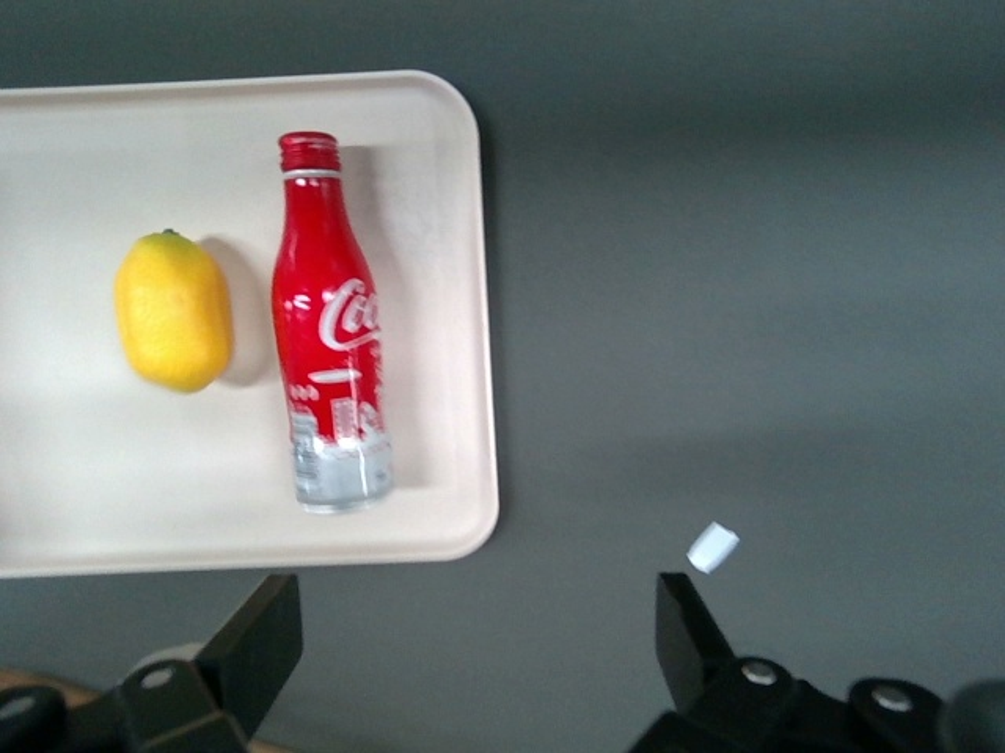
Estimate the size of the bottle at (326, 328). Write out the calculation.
Physical size ≈ 18.3 cm
Opposite edges: (307, 132), (344, 509)
Size in pixels = sqrt((344 - 307)^2 + (509 - 132)^2) = 379 px
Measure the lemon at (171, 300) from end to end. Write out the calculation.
Physical size ≈ 8.2 cm
Opposite edges: (163, 231), (183, 393)
Size in pixels = sqrt((183 - 163)^2 + (393 - 231)^2) = 163 px
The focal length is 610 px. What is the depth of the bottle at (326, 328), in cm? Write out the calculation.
Distance = focal length * physical size / size in pixels = 610 * 18.3 / 379 = 29.5 cm
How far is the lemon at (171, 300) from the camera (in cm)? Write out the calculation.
Distance = focal length * physical size / size in pixels = 610 * 8.2 / 163 = 30.7 cm
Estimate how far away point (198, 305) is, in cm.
30.1
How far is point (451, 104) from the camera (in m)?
0.317
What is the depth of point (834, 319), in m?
0.343
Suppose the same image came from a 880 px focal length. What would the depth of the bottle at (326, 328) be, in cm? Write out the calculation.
Distance = focal length * physical size / size in pixels = 880 * 18.3 / 379 = 42.5 cm
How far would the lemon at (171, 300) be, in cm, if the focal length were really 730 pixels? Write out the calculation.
Distance = focal length * physical size / size in pixels = 730 * 8.2 / 163 = 36.7 cm
